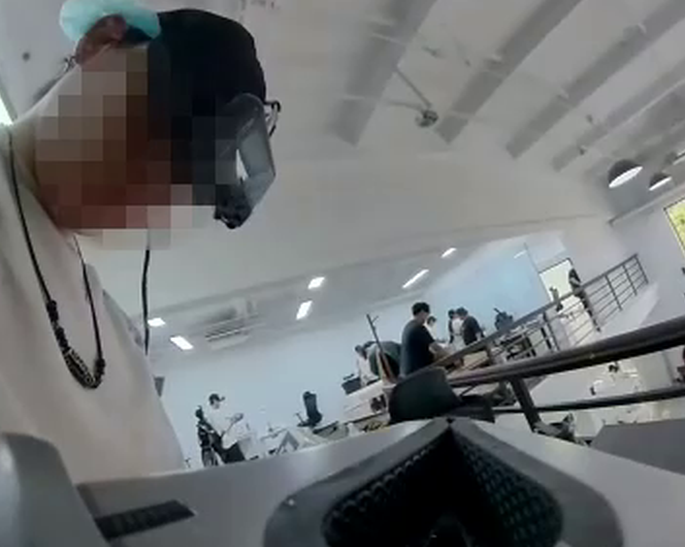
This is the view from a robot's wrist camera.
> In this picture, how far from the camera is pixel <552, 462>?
2.3 in
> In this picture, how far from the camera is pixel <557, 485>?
1.9 in
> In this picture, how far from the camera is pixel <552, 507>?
1.8 in
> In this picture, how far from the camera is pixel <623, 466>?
1.8 in
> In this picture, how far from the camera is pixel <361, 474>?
3.0 in
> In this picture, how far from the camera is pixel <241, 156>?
19.1 in
